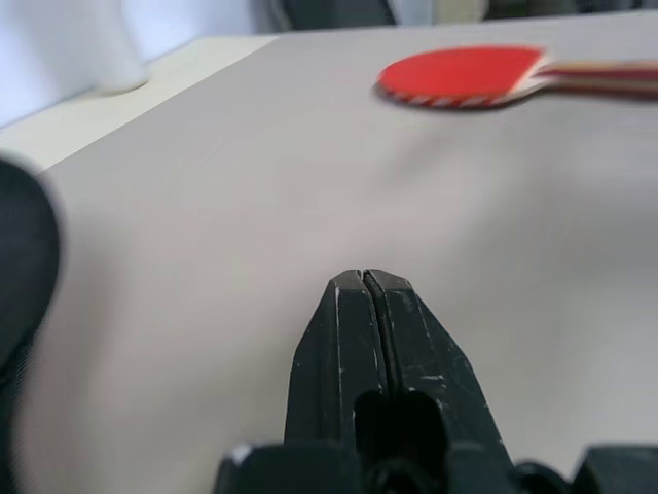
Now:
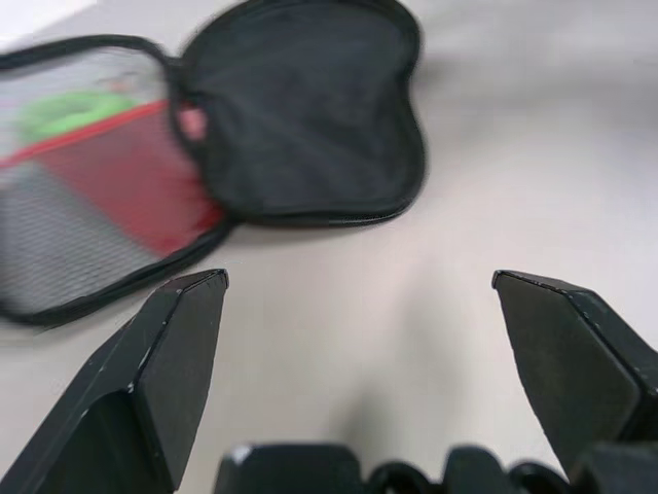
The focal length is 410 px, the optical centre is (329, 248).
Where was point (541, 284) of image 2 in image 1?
on the gripper
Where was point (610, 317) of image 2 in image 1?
on the gripper
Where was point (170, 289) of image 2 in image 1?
on the gripper
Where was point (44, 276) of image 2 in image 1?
out of view
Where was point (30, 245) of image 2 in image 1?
out of view
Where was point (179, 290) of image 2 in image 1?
on the gripper
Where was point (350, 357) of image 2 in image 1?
out of view
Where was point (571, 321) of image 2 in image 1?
on the gripper
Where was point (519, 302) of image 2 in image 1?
on the gripper
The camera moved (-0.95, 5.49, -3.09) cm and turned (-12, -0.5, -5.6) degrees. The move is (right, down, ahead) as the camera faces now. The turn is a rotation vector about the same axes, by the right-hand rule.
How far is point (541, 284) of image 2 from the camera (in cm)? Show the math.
Same point in image 1: it moves with the camera, so can't triangulate
Depth ≈ 8.3 cm
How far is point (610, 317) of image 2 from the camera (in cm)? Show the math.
Same point in image 1: it moves with the camera, so can't triangulate
Depth ≈ 6.9 cm
